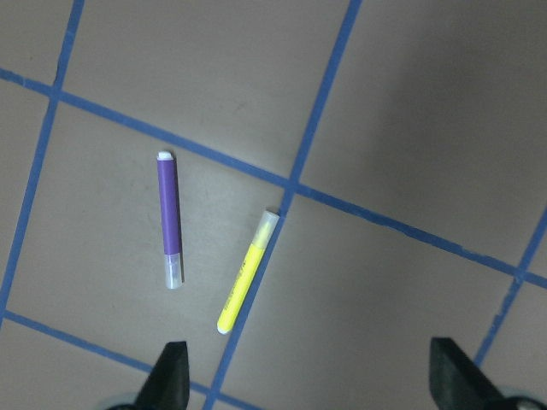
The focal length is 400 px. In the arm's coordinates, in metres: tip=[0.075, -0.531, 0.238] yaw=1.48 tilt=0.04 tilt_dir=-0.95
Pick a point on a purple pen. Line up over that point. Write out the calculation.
Purple pen: pixel (166, 161)
Where the gripper would land: (298, 230)
Error right in the image ≈ -0.123 m
Error up in the image ≈ 0.072 m
Image right, in the arm's axes = (cos(yaw), sin(yaw)) = (cos(1.48), sin(1.48)) = (0.091, 0.996)
Image up, in the arm's axes = (-sin(yaw), cos(yaw)) = (-0.996, 0.091)
Move = error right × image right + error up × image up = -0.123 × (0.091, 0.996) + 0.072 × (-0.996, 0.091) = (-0.083, -0.116) m
New position = tip + move = (0.075, -0.531) + (-0.083, -0.116) = (-0.008, -0.647) m
Length of the move = √((-0.083)² + (-0.116)²) = 0.143 m
Lined up already (within 0.02 m)? 0.143 ≥ 0.02, so no
